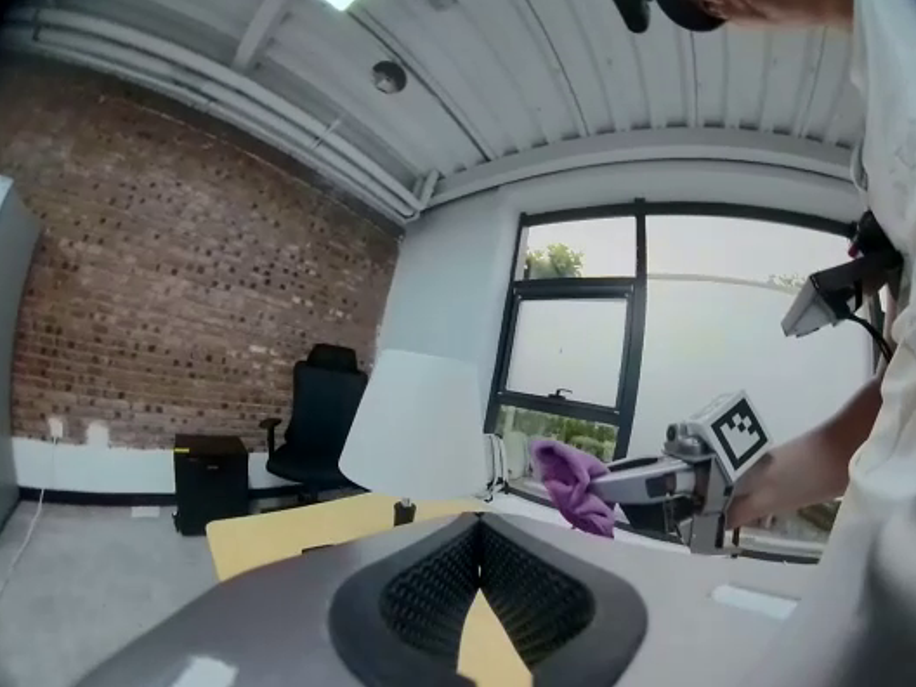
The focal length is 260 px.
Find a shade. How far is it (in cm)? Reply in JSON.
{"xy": [415, 425], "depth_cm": 30.5}
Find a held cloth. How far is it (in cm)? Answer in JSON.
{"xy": [571, 481], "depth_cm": 22.0}
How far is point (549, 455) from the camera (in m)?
0.23
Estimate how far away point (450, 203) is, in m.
2.11
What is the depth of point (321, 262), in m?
1.76
